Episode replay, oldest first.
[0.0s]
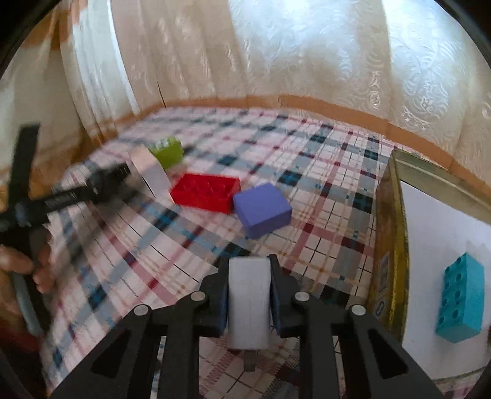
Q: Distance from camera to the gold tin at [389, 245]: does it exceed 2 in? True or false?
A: True.
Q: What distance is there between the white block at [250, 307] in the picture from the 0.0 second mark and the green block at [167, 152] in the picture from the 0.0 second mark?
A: My estimate is 8.8 in.
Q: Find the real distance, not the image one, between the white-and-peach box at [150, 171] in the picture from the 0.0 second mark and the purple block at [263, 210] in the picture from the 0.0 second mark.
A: It comes to 5.1 in.
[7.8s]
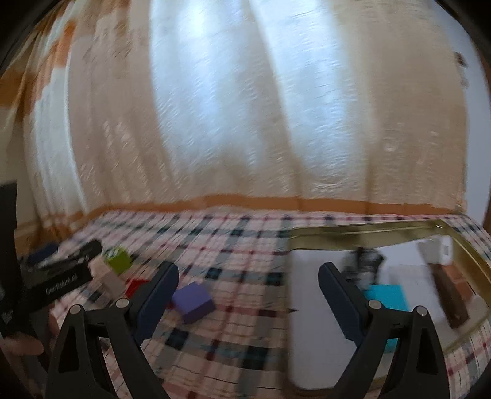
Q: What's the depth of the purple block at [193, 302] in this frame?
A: Roughly 7.1 in.
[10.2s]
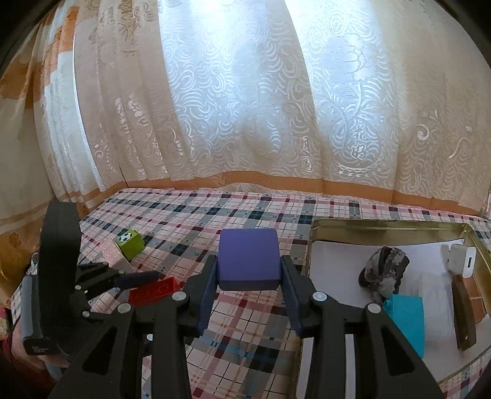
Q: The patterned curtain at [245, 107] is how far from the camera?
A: I'd estimate 12.6 in.
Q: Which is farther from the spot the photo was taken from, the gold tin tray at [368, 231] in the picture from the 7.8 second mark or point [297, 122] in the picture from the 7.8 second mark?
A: It's point [297, 122] in the picture from the 7.8 second mark.
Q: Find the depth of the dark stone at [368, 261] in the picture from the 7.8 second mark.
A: Looks like 7.1 in.
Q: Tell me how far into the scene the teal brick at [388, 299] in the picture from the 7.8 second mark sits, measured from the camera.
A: The camera is 4.9 in from the teal brick at [388, 299] in the picture from the 7.8 second mark.
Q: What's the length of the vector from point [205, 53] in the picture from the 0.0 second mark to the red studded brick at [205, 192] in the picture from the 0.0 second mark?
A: Somewhere around 13.9 in.
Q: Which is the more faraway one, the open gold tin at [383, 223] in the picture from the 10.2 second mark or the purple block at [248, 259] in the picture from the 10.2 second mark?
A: My answer is the open gold tin.
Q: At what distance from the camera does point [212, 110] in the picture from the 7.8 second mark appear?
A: It's roughly 14.2 in from the lens.
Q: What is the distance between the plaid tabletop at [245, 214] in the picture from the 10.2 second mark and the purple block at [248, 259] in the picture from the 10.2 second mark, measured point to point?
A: roughly 8.6 in
